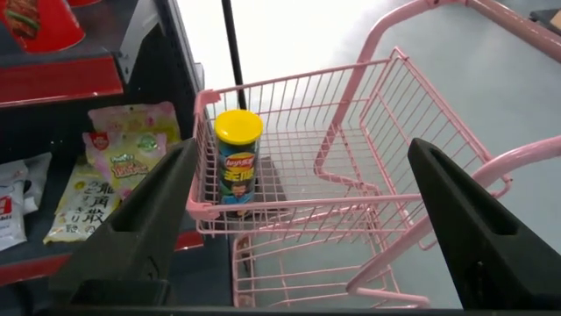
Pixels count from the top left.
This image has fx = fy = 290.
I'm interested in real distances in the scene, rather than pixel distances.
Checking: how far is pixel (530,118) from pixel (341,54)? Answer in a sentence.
Taking depth into account, pixel (530,118) and pixel (341,54) are 1.24 metres apart.
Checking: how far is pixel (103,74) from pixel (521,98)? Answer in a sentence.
Taking depth into account, pixel (103,74) and pixel (521,98) are 2.30 metres apart.
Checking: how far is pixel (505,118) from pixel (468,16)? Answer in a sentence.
Taking depth into account, pixel (505,118) and pixel (468,16) are 1.31 metres apart.
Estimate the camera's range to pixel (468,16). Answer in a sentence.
The camera depth at pixel (468,16) is 2.46 metres.
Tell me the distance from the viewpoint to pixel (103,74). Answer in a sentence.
The camera depth at pixel (103,74) is 0.32 metres.
